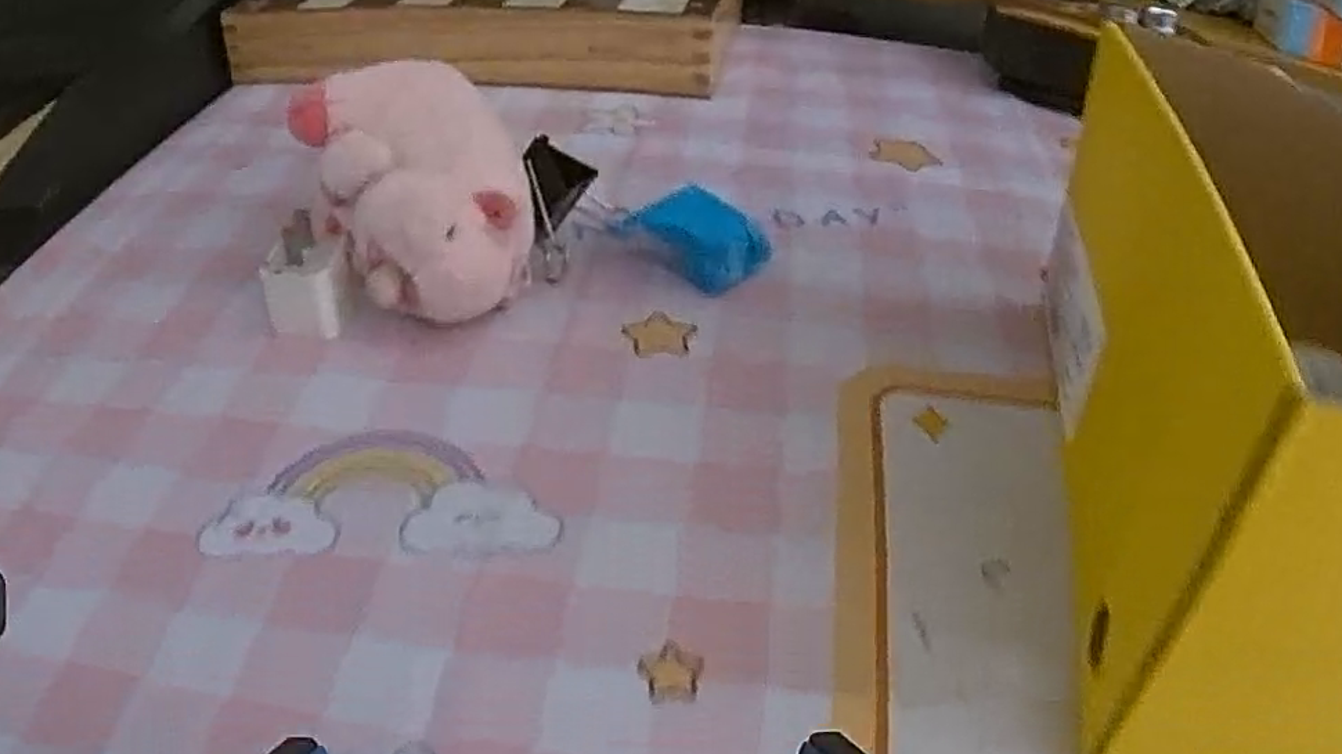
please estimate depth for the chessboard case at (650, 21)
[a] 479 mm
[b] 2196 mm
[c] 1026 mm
[a] 479 mm
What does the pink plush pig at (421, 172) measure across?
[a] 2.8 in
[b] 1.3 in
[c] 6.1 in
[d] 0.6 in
[a] 2.8 in
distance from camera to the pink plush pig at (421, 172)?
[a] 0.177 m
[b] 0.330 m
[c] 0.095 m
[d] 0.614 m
[b] 0.330 m
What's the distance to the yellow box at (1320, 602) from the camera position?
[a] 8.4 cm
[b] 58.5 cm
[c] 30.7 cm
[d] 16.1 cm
[d] 16.1 cm
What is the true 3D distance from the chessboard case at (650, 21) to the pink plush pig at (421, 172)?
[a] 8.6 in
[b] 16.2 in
[a] 8.6 in
